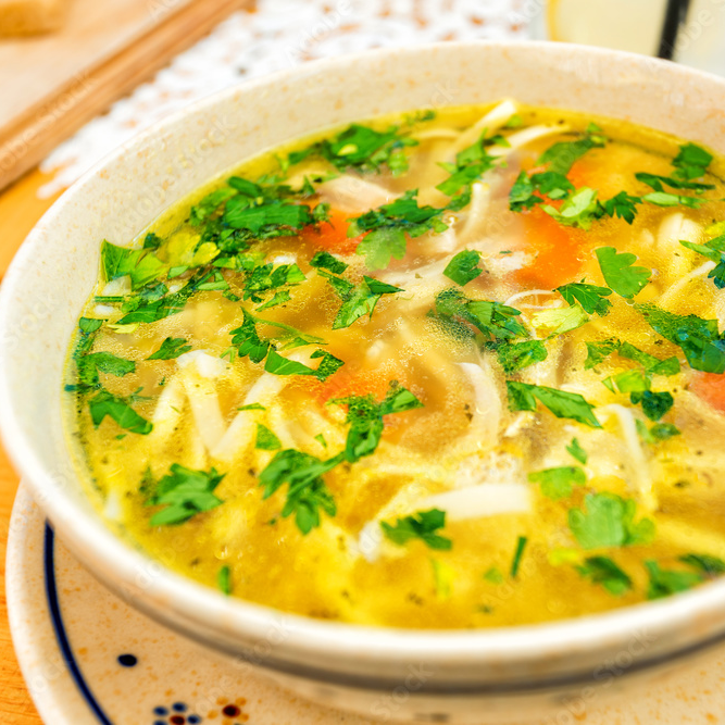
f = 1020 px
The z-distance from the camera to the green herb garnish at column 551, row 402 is 8.2 in.
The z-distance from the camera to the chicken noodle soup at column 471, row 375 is 8.6 in.
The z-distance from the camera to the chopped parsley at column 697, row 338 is 8.6 in.
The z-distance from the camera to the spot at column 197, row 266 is 9.7 in.
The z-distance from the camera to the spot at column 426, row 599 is 7.0 in.
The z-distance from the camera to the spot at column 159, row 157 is 9.6 in.
